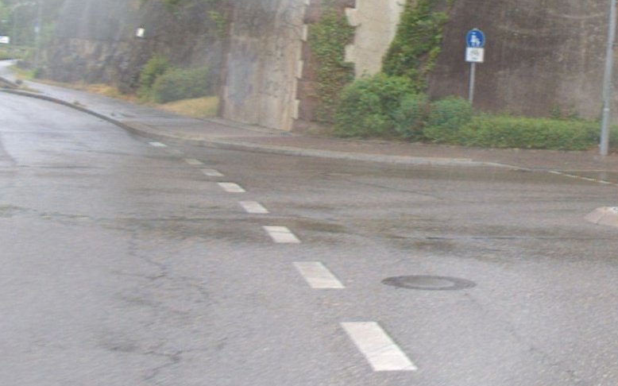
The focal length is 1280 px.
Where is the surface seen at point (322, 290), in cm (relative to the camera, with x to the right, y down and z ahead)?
(12, 74, 1033)

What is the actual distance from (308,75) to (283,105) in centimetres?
205

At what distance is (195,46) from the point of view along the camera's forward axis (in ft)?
157

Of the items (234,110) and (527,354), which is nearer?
(527,354)

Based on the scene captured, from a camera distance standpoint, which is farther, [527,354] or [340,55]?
[340,55]

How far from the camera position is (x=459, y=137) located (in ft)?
91.4

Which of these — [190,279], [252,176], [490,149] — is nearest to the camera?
[190,279]

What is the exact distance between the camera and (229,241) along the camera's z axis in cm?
1333

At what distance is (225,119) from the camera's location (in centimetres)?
3875

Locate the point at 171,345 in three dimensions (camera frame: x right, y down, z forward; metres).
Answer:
(-0.84, 0.89, 8.16)

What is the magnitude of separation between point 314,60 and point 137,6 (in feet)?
77.1

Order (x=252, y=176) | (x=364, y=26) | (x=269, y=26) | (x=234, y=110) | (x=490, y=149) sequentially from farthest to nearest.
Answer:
(x=234, y=110) → (x=269, y=26) → (x=364, y=26) → (x=490, y=149) → (x=252, y=176)

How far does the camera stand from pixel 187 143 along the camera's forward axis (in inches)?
1214

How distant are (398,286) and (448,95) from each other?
20190 mm

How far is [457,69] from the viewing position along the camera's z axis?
30.6 metres

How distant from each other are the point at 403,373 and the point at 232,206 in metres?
9.92

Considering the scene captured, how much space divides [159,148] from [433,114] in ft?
21.2

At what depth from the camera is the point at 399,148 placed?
2792 cm

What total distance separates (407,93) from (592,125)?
4527 mm

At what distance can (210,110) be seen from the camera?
41.9m

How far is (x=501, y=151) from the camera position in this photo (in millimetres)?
27226

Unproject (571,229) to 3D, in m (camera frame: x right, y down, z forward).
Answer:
(3.12, 0.43, 15.12)

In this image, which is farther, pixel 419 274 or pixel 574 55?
pixel 574 55
